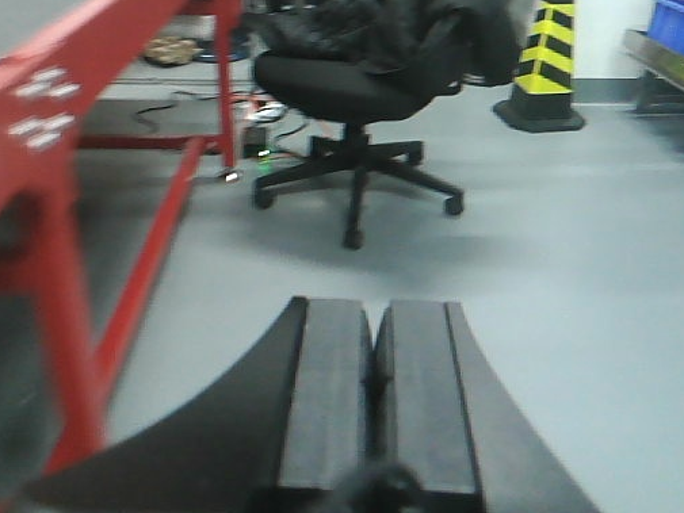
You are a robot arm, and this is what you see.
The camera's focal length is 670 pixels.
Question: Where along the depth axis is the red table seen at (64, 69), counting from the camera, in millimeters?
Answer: approx. 724 millimeters

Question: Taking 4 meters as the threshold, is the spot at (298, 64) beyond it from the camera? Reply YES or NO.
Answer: NO

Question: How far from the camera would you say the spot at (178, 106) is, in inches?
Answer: approx. 104.3 inches

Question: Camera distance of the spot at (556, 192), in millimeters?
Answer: approx. 2199 millimeters

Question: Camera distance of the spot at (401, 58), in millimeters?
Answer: approx. 1577 millimeters

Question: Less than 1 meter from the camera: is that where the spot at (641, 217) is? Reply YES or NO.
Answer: NO

